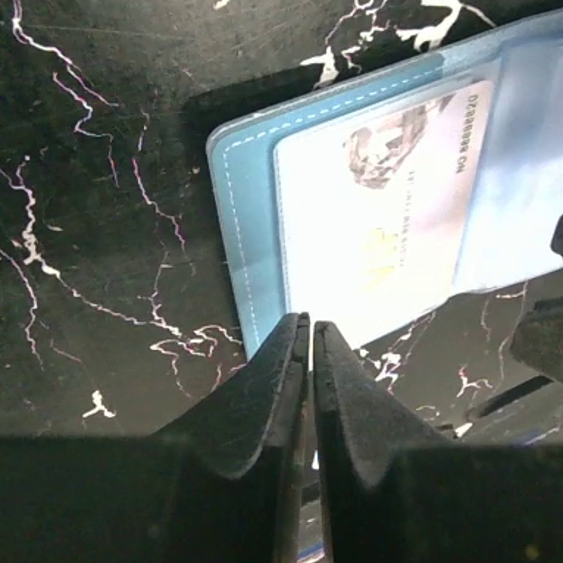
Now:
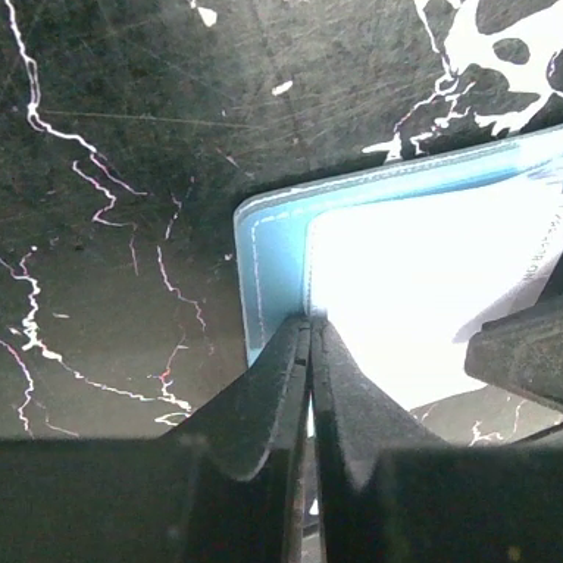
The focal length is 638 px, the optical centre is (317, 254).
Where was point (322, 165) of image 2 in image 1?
[266, 77]
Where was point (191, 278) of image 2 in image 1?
[166, 192]
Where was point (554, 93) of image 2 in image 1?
[464, 7]
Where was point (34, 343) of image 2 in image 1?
[34, 257]
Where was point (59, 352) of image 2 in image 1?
[57, 267]
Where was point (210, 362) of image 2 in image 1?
[194, 283]
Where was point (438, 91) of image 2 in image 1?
[358, 6]
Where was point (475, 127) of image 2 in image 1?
[398, 40]
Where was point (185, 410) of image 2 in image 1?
[177, 338]
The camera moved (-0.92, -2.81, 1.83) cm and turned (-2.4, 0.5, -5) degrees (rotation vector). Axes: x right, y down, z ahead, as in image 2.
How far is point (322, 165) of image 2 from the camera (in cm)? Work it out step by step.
In image 1: (266, 77)
Lens distortion: small
With the camera's turn undone = (266, 77) rotated by (2.4, -0.5, 5) degrees = (277, 44)
Shift in y = 44 - 165 = -121 px
Pixels from centre = 44 - 254 = -210 px
Depth = (focal length * move down - pixels from centre * move ahead) / shift = (638 * (-2.81) - (-210) * 1.83) / (-121) = (-1792.78 - (-384.3)) / (-121) = -1408.48 / (-121) = 11.6 cm
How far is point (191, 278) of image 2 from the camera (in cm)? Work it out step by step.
In image 1: (166, 192)
Lens distortion: small
With the camera's turn undone = (166, 192) rotated by (2.4, -0.5, 5) degrees = (166, 151)
Shift in y = 151 - 278 = -127 px
Pixels from centre = 151 - 254 = -103 px
Depth = (focal length * move down - pixels from centre * move ahead) / shift = (638 * (-2.81) - (-103) * 1.83) / (-127) = (-1792.78 - (-188.49)) / (-127) = -1604.29 / (-127) = 12.6 cm
